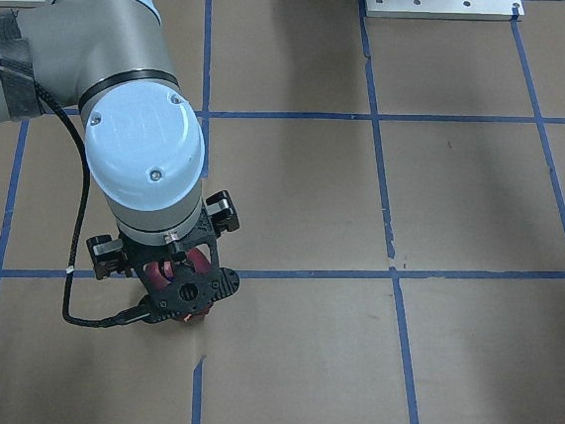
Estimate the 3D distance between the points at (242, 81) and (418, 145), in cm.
26.5
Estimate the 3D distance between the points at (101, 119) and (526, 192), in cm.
68.2
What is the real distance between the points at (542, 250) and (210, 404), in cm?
46.8
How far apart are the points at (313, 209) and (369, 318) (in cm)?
15.9
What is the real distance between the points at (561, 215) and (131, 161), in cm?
68.4
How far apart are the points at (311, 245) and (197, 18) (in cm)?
40.3
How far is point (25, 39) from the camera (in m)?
0.479
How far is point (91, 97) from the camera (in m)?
0.497
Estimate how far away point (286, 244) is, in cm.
87.3
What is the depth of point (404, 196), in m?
0.920
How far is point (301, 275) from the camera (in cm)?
85.6
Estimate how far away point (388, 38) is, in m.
1.052
